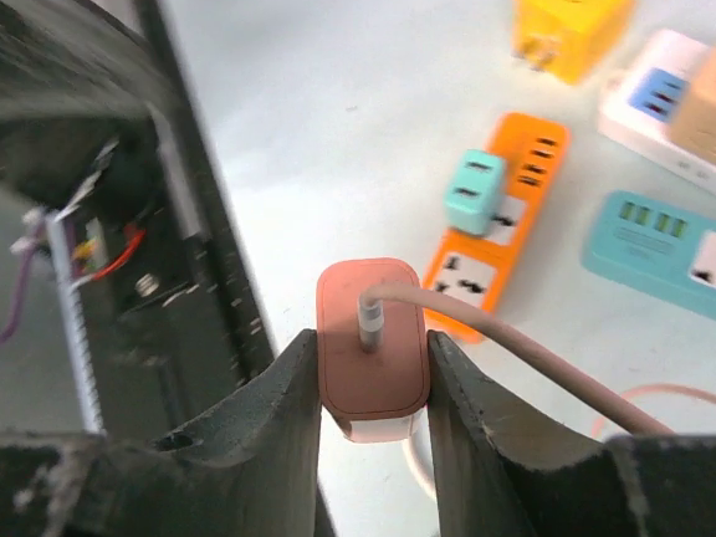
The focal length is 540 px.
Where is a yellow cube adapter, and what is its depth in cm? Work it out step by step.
Pixel: (572, 13)
Edges: (514, 32), (622, 32)
Apparent size = 622 - 514 = 108 px
True size: about 7.7 cm
Distance from the camera = focal length * true size / apparent size = 540 * 7.7 / 108 = 38.5 cm
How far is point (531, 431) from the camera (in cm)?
7.9
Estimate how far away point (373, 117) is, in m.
0.434
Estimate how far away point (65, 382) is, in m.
0.426
